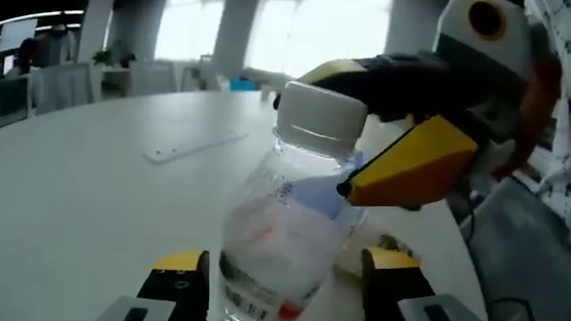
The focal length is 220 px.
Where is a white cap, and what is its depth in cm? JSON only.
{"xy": [318, 116], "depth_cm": 7.1}
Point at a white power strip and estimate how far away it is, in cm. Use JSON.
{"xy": [193, 147], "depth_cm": 43.3}
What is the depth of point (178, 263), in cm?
8.7
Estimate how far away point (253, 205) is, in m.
0.087
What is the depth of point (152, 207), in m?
0.238
